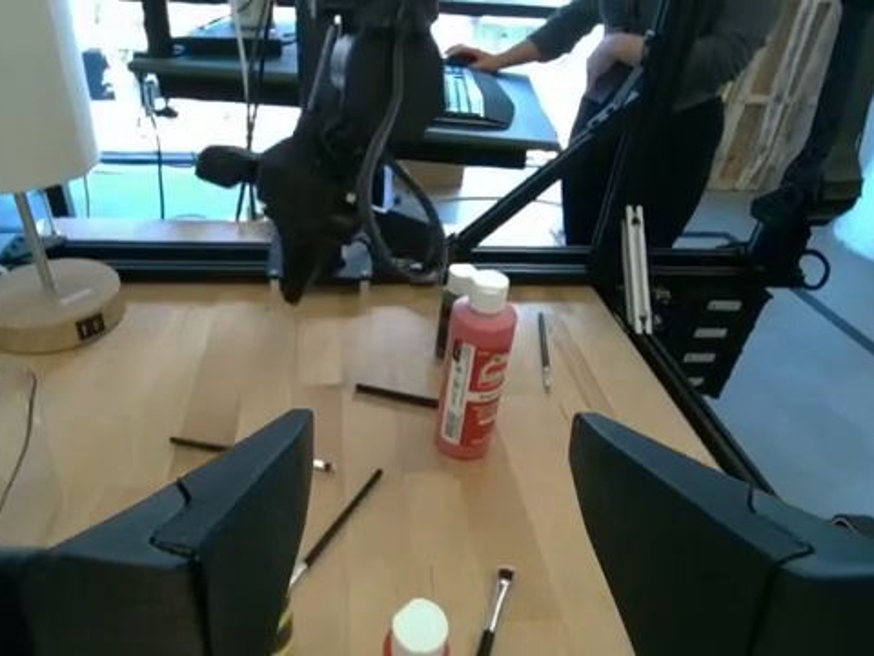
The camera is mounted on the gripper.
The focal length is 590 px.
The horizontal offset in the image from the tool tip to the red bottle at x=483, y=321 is 2.3in right.
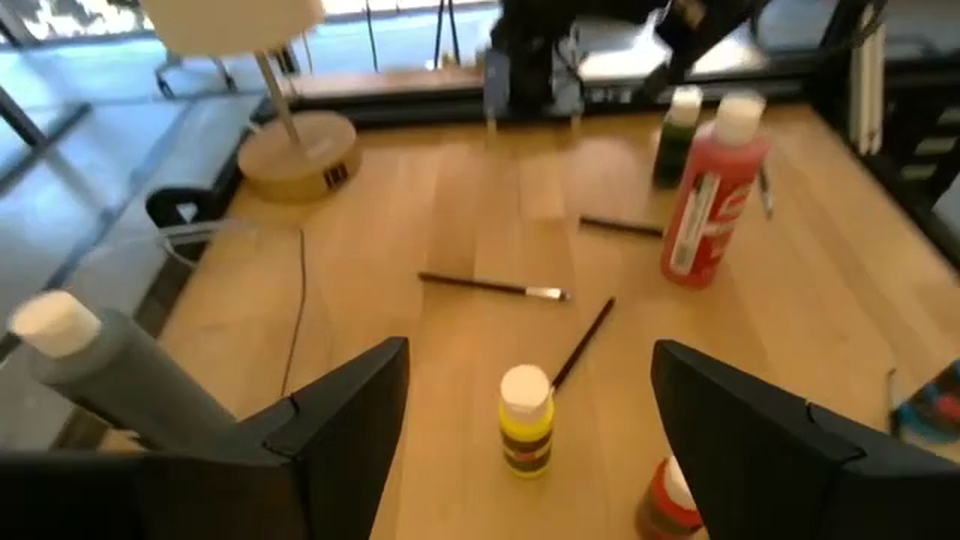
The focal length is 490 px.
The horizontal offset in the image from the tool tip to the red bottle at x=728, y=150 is 6.3in right.
